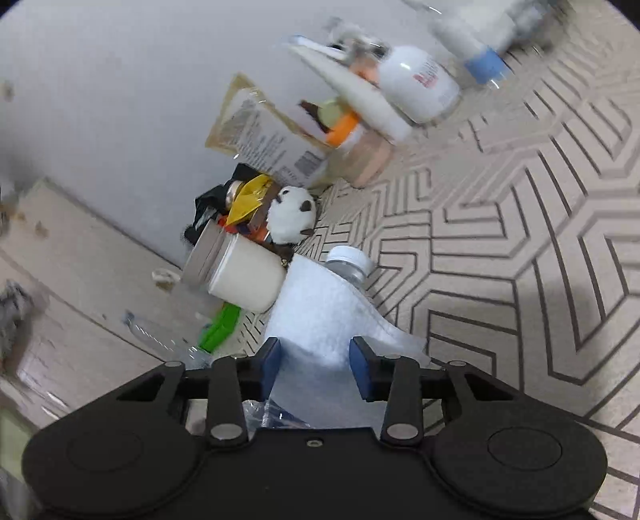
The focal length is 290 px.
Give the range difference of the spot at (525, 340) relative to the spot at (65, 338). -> -26.2 in
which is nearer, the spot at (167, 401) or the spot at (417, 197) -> the spot at (167, 401)
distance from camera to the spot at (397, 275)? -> 8.2 in
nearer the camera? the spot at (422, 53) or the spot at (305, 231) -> the spot at (422, 53)
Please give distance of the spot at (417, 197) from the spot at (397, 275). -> 2.9 in
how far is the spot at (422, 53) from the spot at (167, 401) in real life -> 13.3 in
